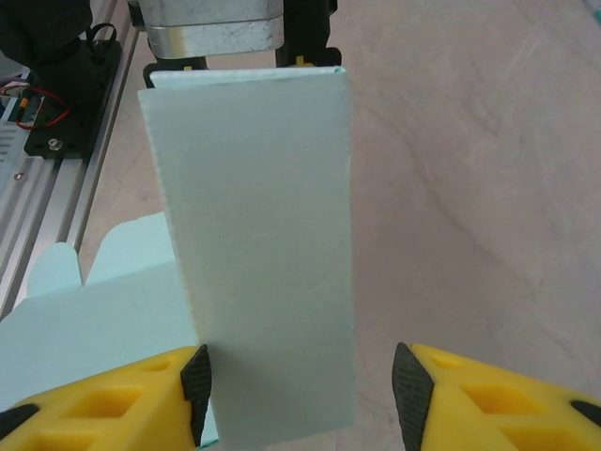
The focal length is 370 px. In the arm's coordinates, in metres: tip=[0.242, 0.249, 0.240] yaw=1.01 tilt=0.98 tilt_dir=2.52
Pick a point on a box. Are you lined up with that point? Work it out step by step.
Box: at (258, 236)
Going straight down, the gripper lands at: (300, 369)
Gap right in the picture ≈ -0.011 m
Gap up in the picture ≈ 0.024 m
Picture right, in the arm's axes = (cos(yaw), sin(yaw)) = (cos(1.01), sin(1.01)) = (0.532, 0.847)
Picture up, in the arm's axes = (-sin(yaw), cos(yaw)) = (-0.847, 0.532)
Move = gap right × picture right + gap up × picture up = -0.011 × (0.532, 0.847) + 0.024 × (-0.847, 0.532) = (-0.026, 0.003) m
New position = tip + move = (0.242, 0.249) + (-0.026, 0.003) = (0.216, 0.252) m
Distance to move = √((-0.026)² + 0.003²) = 0.026 m
Lined up (within 0.02 m)? 0.026 ≥ 0.02, so no
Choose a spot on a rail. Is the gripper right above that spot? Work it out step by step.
Rail: at (78, 199)
Going straight down, the gripper lands at: (300, 369)
Gap right in the picture ≈ -0.211 m
Gap up in the picture ≈ 0.201 m
Picture right, in the arm's axes = (cos(yaw), sin(yaw)) = (cos(1.01), sin(1.01)) = (0.532, 0.847)
Picture up, in the arm's axes = (-sin(yaw), cos(yaw)) = (-0.847, 0.532)
Move = gap right × picture right + gap up × picture up = -0.211 × (0.532, 0.847) + 0.201 × (-0.847, 0.532) = (-0.282, -0.072) m
New position = tip + move = (0.242, 0.249) + (-0.282, -0.072) = (-0.040, 0.177) m
Distance to move = √((-0.282)² + (-0.072)²) = 0.291 m
Lined up (within 0.02 m)? 0.291 ≥ 0.02, so no
